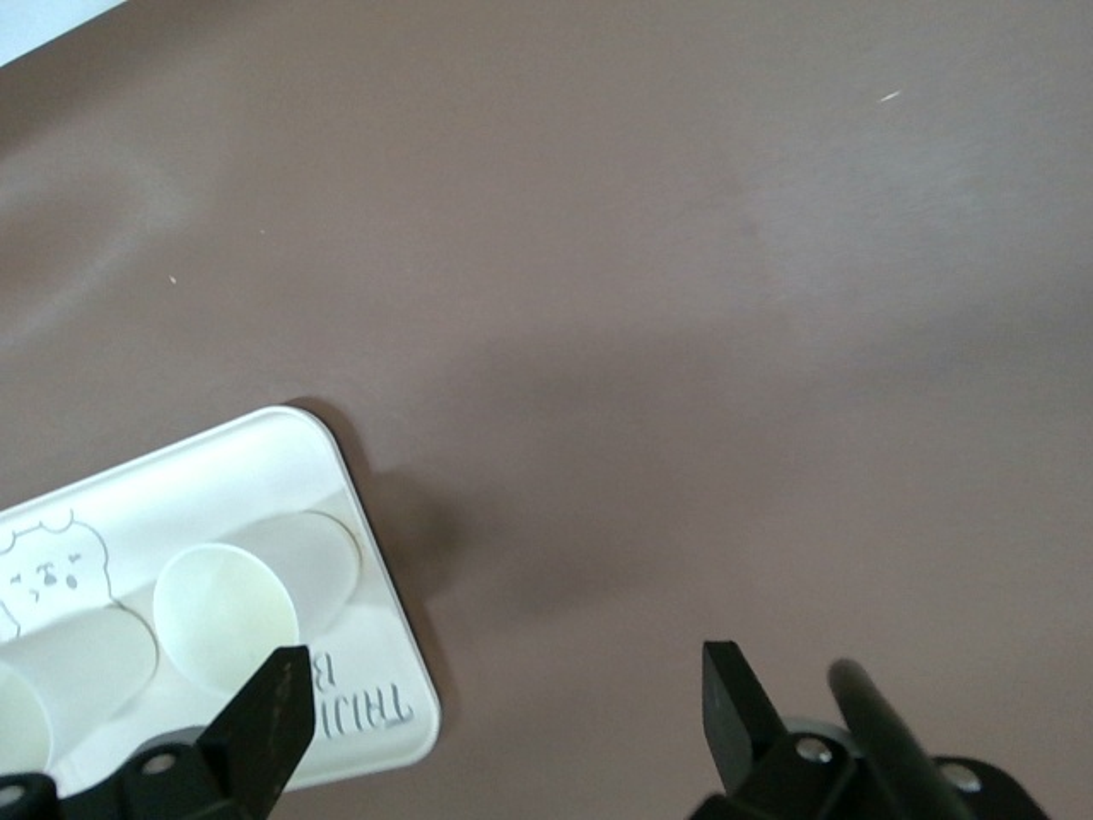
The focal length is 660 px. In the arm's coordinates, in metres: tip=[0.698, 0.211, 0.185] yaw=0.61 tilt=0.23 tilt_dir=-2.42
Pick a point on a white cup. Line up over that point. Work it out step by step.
White cup: pixel (77, 670)
Going straight down, the gripper lands at: (607, 476)
Error right in the picture ~ -0.290 m
Error up in the picture ~ -0.109 m
Picture right, in the arm's axes = (cos(yaw), sin(yaw)) = (cos(0.61), sin(0.61)) = (0.820, 0.573)
Picture up, in the arm's axes = (-sin(yaw), cos(yaw)) = (-0.573, 0.820)
Move = error right * picture right + error up * picture up = -0.290 * (0.820, 0.573) + (-0.109) * (-0.573, 0.820) = (-0.175, -0.256) m
Target = tip + move = (0.698, 0.211) + (-0.175, -0.256) = (0.523, -0.045) m
Distance to move = sqrt((-0.175)**2 + (-0.256)**2) = 0.310 m
Lined up to begin with (within 0.02 m)? 0.310 >= 0.02, so no
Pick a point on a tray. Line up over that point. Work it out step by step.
Tray: pixel (267, 465)
Going straight down, the gripper lands at: (607, 476)
Error right in the picture ~ -0.195 m
Error up in the picture ~ 0.001 m
Picture right, in the arm's axes = (cos(yaw), sin(yaw)) = (cos(0.61), sin(0.61)) = (0.820, 0.573)
Picture up, in the arm's axes = (-sin(yaw), cos(yaw)) = (-0.573, 0.820)
Move = error right * picture right + error up * picture up = -0.195 * (0.820, 0.573) + 0.001 * (-0.573, 0.820) = (-0.160, -0.111) m
Target = tip + move = (0.698, 0.211) + (-0.160, -0.111) = (0.538, 0.100) m
Distance to move = sqrt((-0.160)**2 + (-0.111)**2) = 0.195 m
Lined up to begin with (within 0.02 m)? 0.195 >= 0.02, so no
